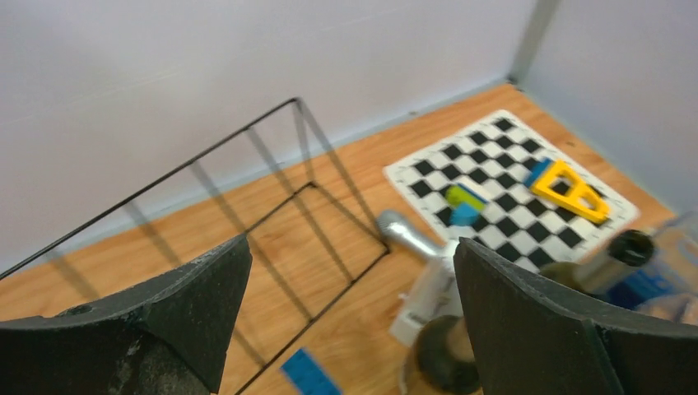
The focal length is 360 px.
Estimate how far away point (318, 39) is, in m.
0.570
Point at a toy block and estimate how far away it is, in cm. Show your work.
Position in the image: (580, 193)
Edge pixels: (543, 172), (601, 222)
Span in pixels = sqrt((601 - 543)^2 + (222 - 172)^2) = 77 px
Physical span: about 12.8 cm
Distance = focal length * physical span / span in pixels = 360 * 12.8 / 77 = 59.8 cm
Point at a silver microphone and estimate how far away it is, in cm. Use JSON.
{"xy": [396, 228], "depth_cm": 57.5}
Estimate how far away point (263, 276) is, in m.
0.569
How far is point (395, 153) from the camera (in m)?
0.722
